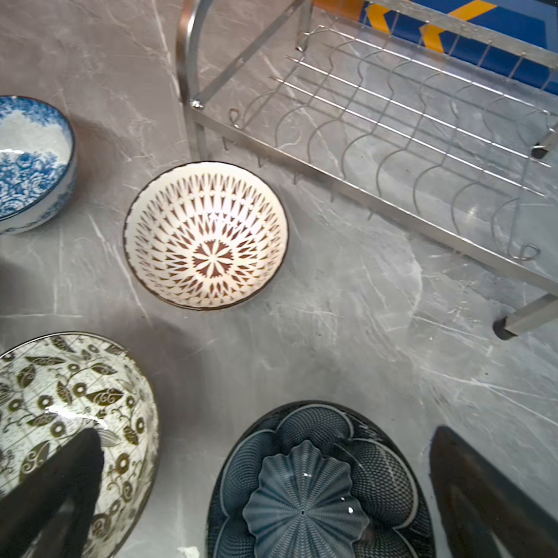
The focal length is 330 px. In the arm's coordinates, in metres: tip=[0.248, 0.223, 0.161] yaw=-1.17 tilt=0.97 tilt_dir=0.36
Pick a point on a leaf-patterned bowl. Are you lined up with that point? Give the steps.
Leaf-patterned bowl: pixel (63, 384)
Where the gripper would land, going straight down: (255, 448)
Gap right in the picture ≈ -0.127 m
Gap up in the picture ≈ 0.034 m
Picture right, in the arm's axes = (cos(yaw), sin(yaw)) = (cos(-1.17), sin(-1.17)) = (0.390, -0.921)
Picture up, in the arm's axes = (-sin(yaw), cos(yaw)) = (0.921, 0.390)
Move = gap right * picture right + gap up * picture up = -0.127 * (0.390, -0.921) + 0.034 * (0.921, 0.390) = (-0.018, 0.130) m
Target = tip + move = (0.248, 0.223) + (-0.018, 0.130) = (0.230, 0.353) m
Distance to move = sqrt((-0.018)^2 + 0.130^2) = 0.131 m
Lined up (within 0.02 m)? 0.131 >= 0.02, so no
